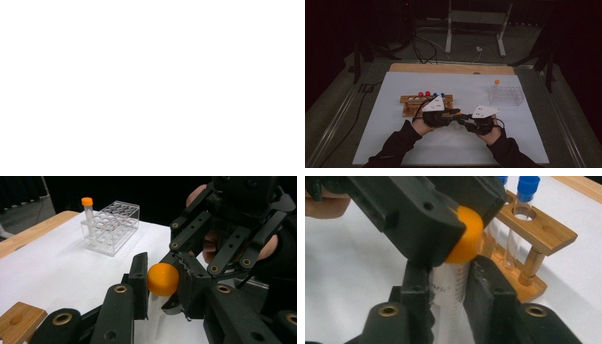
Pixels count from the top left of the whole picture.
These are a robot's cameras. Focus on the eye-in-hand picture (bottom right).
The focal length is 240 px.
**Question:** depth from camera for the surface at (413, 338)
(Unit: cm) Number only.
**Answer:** 7.5

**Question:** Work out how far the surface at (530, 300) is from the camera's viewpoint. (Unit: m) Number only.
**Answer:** 0.260

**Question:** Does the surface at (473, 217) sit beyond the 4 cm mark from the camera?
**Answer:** yes

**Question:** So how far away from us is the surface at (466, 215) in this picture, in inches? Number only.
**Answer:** 3.3

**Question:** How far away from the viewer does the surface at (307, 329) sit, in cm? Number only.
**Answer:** 21.8

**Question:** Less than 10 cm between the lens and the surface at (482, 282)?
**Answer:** yes

